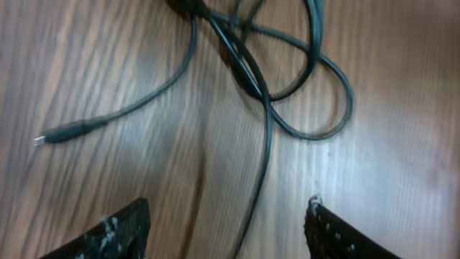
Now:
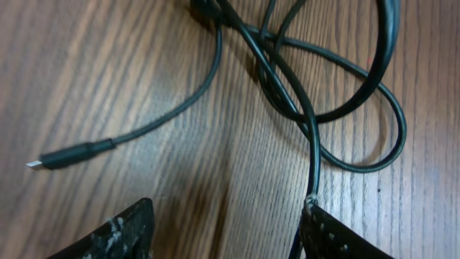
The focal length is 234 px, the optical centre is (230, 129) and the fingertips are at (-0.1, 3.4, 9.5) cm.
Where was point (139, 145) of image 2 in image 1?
[128, 122]
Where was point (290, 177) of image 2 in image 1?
[256, 145]
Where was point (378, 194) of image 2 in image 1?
[328, 157]
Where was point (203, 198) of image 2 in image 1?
[184, 164]
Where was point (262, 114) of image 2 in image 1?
[233, 93]
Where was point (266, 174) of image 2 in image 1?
[236, 143]
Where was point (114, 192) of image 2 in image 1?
[109, 161]
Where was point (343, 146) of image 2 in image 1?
[301, 118]
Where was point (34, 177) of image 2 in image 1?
[39, 149]
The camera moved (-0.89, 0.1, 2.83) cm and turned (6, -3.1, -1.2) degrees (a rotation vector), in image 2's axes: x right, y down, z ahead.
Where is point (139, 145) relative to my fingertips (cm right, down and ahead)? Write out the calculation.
In image 1: (128, 122)
Lens distortion: small
With the camera's turn undone = (128, 122) rotated by (-6, 3.1, 1.2) degrees = (142, 144)
Disparity in x = 142 − 139 = 3 px, too small to triangulate
Estimated depth ≈ 14.1 cm
Right of the camera = (x − centre x) × depth ÷ focal length = (139 − 230) × 14.1 ÷ 234 = -5.5 cm
Down from the camera = (y − centre y) × depth ÷ focal length = (145 − 129) × 14.1 ÷ 234 = 1.0 cm
Offset = (right, down, depth) − fingertips = (-5.5, 1.0, 14.1) − (-0.1, 3.4, 9.5) = (-5.4, -2.4, 4.6) cm
Between the fingers? no
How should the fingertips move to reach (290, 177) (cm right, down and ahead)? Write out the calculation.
In image 1: (256, 145)
Lens distortion: small
With the camera's turn undone = (256, 145) rotated by (-6, 3.1, 1.2) degrees = (269, 171)
Disparity in x = 269 − 290 = -21 px
Pixels from centre = 269 − 230 = 39 px
Depth = (focal length × move right − pixels from centre × move ahead) ÷ disparity = (234 × (-0.89) − 39 × 2.83) ÷ (-21) = (-208.26 − 110.37) ÷ (-21) = -318.63 ÷ (-21) = 15.2 cm
Right of the camera = (x − centre x) × depth ÷ focal length = (290 − 230) × 15.2 ÷ 234 = 3.9 cm
Down from the camera = (y − centre y) × depth ÷ focal length = (177 − 129) × 15.2 ÷ 234 = 3.1 cm
Offset = (right, down, depth) − fingertips = (3.9, 3.1, 15.2) − (-0.1, 3.4, 9.5) = (4.0, -0.3, 5.7) cm
Between the fingers? no
